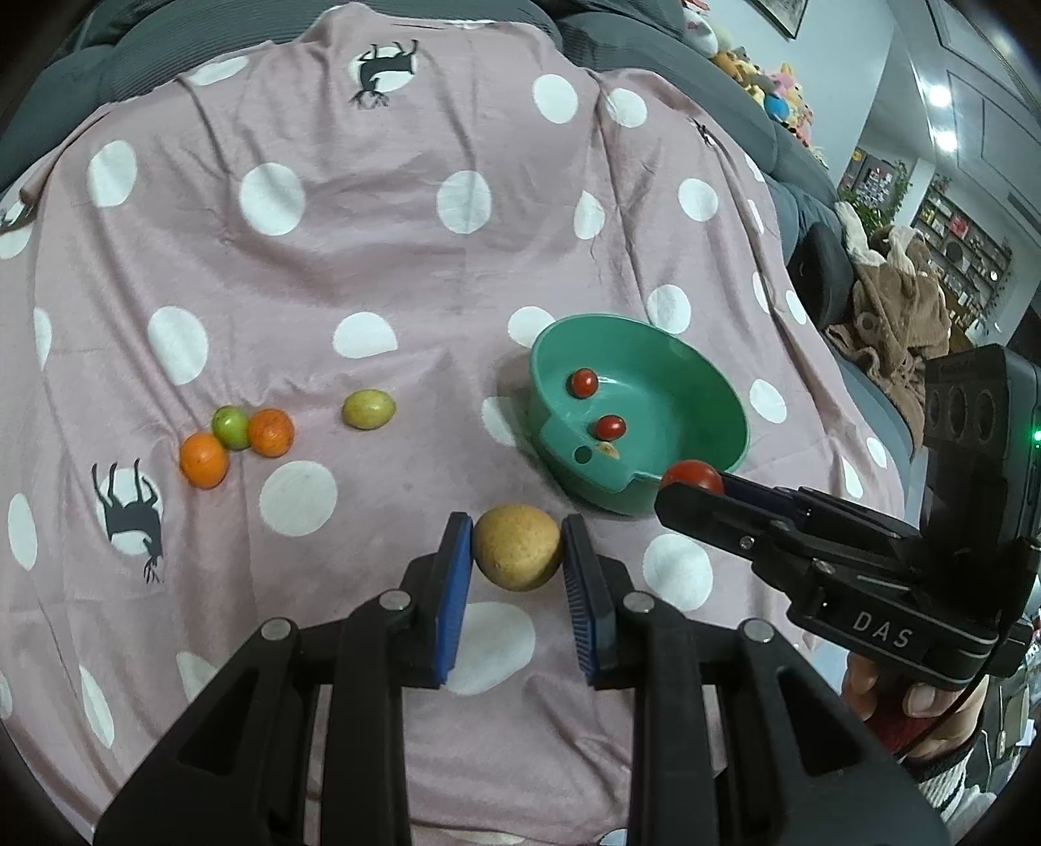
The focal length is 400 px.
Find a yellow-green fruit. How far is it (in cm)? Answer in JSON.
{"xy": [367, 409], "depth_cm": 31.6}
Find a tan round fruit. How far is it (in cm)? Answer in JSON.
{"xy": [516, 546], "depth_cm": 10.4}
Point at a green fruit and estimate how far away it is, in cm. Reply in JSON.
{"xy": [230, 426], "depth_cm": 26.8}
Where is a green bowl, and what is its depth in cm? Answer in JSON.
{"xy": [716, 403], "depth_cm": 36.5}
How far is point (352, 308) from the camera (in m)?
0.37
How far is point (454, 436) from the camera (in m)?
0.33
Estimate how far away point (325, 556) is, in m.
0.25
